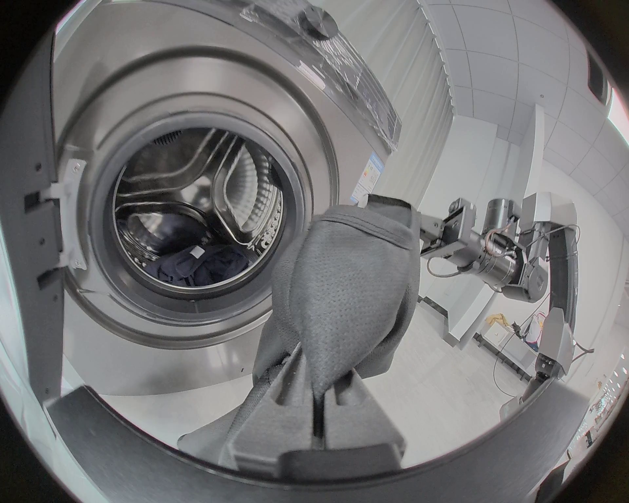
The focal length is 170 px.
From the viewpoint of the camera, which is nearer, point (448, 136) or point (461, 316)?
point (461, 316)

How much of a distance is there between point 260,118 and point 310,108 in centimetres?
7.1

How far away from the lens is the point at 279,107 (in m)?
0.176

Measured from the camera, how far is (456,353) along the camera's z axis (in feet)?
3.616

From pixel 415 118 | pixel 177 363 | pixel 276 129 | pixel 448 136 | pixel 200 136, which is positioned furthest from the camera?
pixel 448 136

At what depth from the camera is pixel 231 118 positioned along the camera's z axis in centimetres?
14.8

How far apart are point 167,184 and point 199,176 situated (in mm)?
86

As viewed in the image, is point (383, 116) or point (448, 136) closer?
point (383, 116)

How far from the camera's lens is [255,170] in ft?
1.607

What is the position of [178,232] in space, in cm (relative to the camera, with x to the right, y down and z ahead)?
(-39.6, -5.3, 41.4)

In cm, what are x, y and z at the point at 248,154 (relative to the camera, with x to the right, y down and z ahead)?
(-19.6, -29.0, 44.9)

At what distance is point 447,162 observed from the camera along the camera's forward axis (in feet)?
6.114

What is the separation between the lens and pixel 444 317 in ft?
6.292

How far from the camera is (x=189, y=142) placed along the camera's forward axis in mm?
320

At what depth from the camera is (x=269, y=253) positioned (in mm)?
365

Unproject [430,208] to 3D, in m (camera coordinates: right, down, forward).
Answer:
(1.614, -0.590, 2.037)

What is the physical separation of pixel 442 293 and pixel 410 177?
1.671 meters

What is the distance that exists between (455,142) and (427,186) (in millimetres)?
872

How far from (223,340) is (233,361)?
0.107 meters

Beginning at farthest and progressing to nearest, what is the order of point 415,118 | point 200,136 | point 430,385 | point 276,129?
point 415,118
point 430,385
point 200,136
point 276,129

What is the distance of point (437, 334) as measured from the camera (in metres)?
1.355

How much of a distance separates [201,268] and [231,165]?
292 millimetres

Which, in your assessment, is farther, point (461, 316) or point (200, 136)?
point (461, 316)
